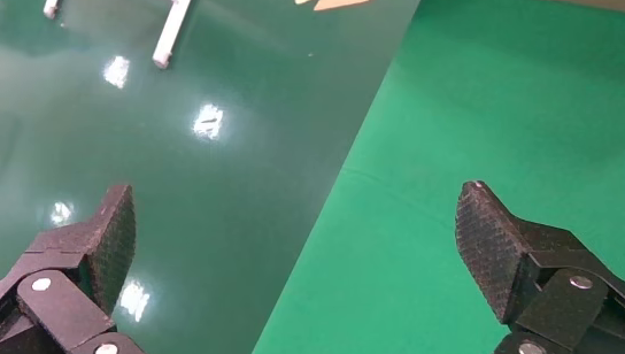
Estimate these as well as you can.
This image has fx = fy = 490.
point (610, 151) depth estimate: 26.1 cm
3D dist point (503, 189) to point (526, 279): 16.4 cm
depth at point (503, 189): 27.8 cm
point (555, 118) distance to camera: 27.4 cm
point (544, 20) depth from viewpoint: 28.5 cm
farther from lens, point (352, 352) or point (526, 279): point (352, 352)
